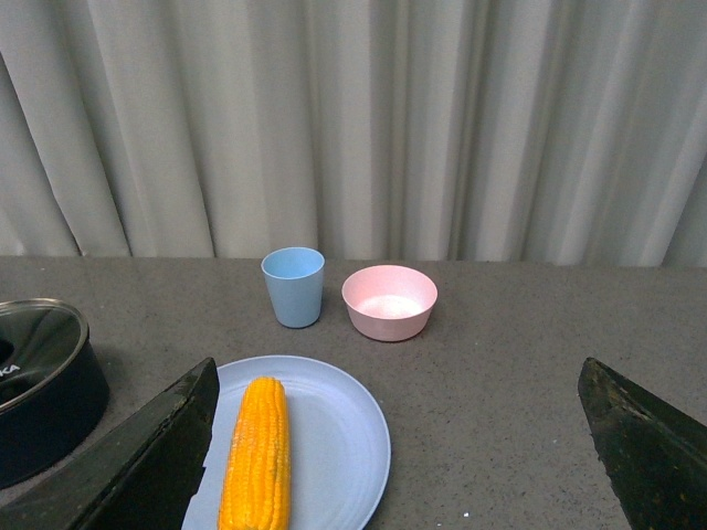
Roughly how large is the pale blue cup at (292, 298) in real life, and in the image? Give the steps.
Physical span ≈ 10.5 cm
Opposite edges: (292, 247), (292, 327)
Apparent span = 327 − 247 = 80 px
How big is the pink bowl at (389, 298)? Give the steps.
Physical span ≈ 11.4 cm
Opposite edges: (346, 303), (434, 303)
Apparent span = 434 − 346 = 88 px
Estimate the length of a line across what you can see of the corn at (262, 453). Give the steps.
Physical span ≈ 4.7 cm
Opposite edges: (230, 453), (288, 453)
Apparent span = 288 − 230 = 58 px
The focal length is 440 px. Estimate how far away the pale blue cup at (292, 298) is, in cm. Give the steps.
Distance = focal length × physical span / apparent span = 440 × 10.5 / 80 = 57.8 cm
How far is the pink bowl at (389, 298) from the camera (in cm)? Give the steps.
Distance = focal length × physical span / apparent span = 440 × 11.4 / 88 = 57.0 cm
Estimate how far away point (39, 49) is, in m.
0.557
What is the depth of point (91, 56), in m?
0.587
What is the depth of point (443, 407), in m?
0.447
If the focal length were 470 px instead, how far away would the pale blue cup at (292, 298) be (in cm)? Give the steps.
Distance = focal length × physical span / apparent span = 470 × 10.5 / 80 = 61.7 cm
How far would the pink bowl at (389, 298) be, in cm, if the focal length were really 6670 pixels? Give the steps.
Distance = focal length × physical span / apparent span = 6670 × 11.4 / 88 = 864.1 cm
